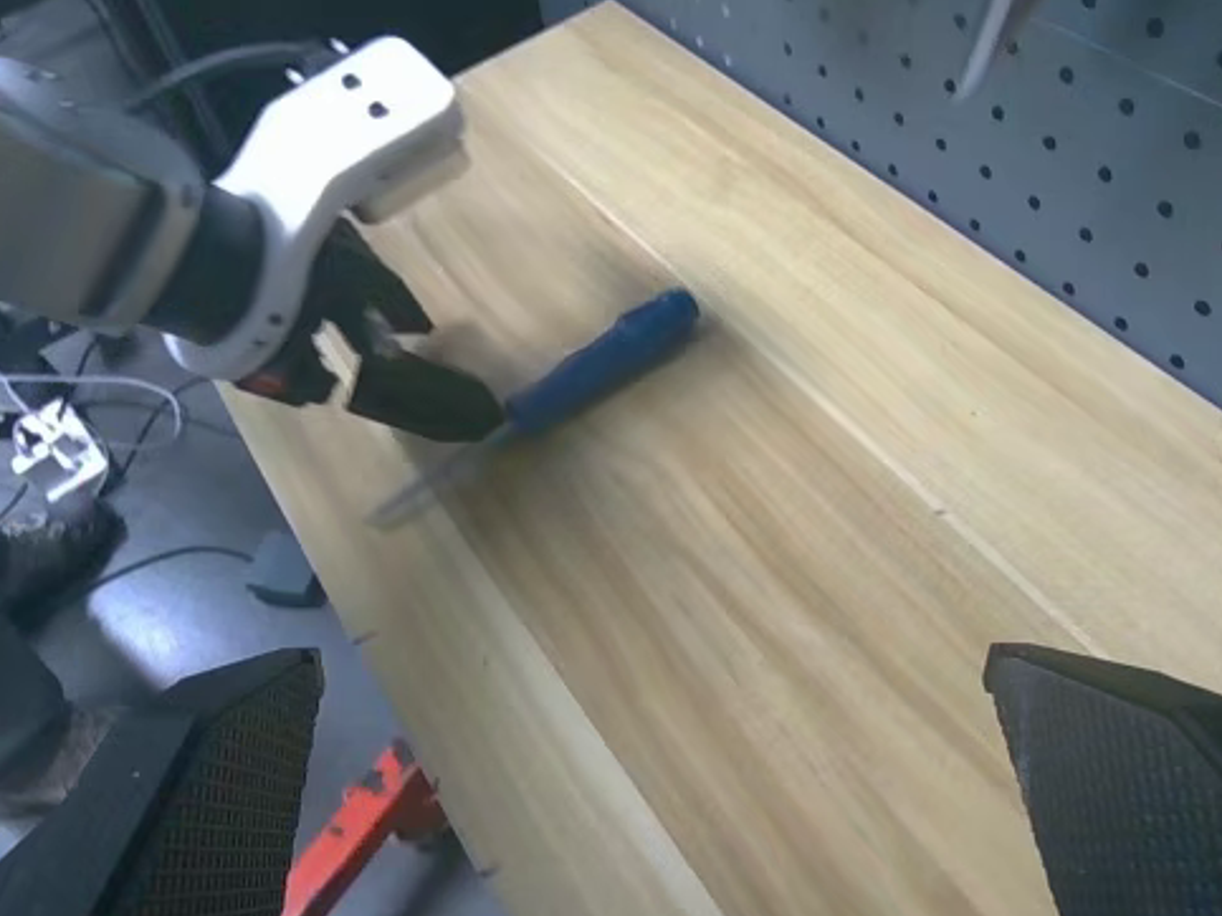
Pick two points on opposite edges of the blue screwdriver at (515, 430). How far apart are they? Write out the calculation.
Real size ≈ 14.0 cm
Edges: (383, 526), (694, 300)
Size in pixels = √((694 - 383)² + (526 - 300)²) = 384 px
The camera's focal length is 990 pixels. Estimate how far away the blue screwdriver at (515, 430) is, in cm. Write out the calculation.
Distance from the camera = focal length × real size / size in pixels = 990 × 14.0 / 384 = 36.1 cm
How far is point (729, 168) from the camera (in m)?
0.419
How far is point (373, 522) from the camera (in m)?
0.354
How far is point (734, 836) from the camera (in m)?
0.261
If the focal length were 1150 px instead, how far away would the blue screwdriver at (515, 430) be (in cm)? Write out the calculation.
Distance from the camera = focal length × real size / size in pixels = 1150 × 14.0 / 384 = 41.9 cm
